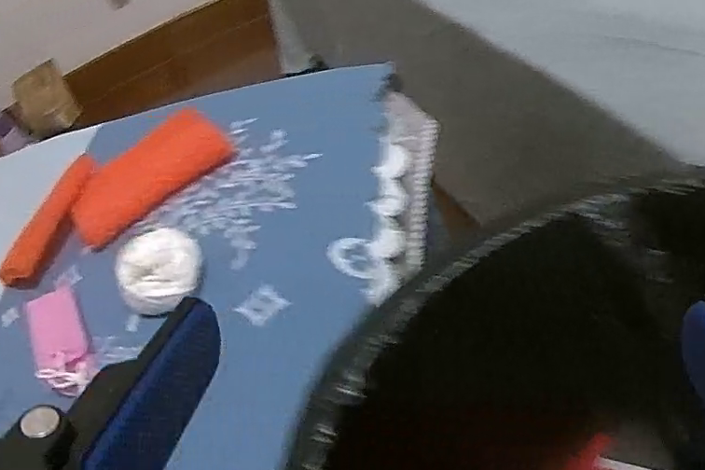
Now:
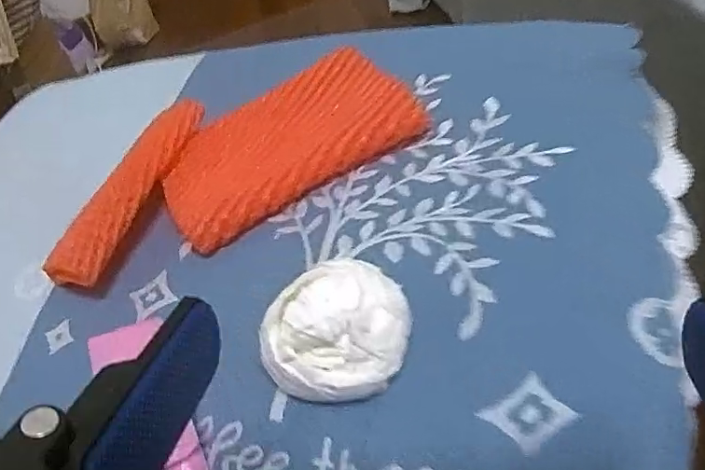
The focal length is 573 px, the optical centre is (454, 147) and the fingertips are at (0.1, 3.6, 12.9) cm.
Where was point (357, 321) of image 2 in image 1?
[164, 257]
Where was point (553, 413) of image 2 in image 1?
[275, 303]
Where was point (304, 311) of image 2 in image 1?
[134, 253]
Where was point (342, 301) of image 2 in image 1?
[155, 246]
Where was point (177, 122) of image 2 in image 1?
[80, 170]
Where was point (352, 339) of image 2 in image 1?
[162, 269]
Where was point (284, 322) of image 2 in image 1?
[125, 262]
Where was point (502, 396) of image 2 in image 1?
[248, 298]
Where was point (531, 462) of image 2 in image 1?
[258, 330]
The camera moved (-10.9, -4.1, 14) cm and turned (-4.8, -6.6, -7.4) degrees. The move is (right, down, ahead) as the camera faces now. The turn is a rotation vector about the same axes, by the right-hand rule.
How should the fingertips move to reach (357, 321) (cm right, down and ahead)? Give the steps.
Match in image 1: (164, 257)
Lens distortion: significant, but it mostly cancels in the depth
With the camera's turn undone = (164, 257) rotated by (4.8, 6.6, 7.4) degrees = (237, 172)
Parallax in y = 172 - 321 = -149 px
Pixels from centre = 172 - 147 = 25 px
Depth = (focal length · move down - pixels from centre · move ahead) / parallax = (573 · (-4.1) - 25 · 14) / (-149) = (-2349.3 - 350) / (-149) = -2699.3 / (-149) = 18.1 cm
Right of the camera ≈ -3.2 cm
Down from the camera ≈ 5.8 cm
From the fingertips = (right, down, depth) - fingertips = (-3.2, 5.8, 18.1) - (0.1, 3.6, 12.9) = (-3.3, 2.2, 5.2) cm
Between the fingers? no
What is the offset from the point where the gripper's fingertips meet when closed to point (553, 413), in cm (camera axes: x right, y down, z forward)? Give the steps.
Match in image 1: (275, 303)
Lens distortion: too large to triangulate
Depth by eye ≈ 18.2 cm
Right of the camera ≈ 3.5 cm
Down from the camera ≈ 9.3 cm
From the fingertips = (right, down, depth) - fingertips = (3.5, 9.3, 18.2) - (0.1, 3.6, 12.9) = (3.4, 5.7, 5.3) cm
Between the fingers? no
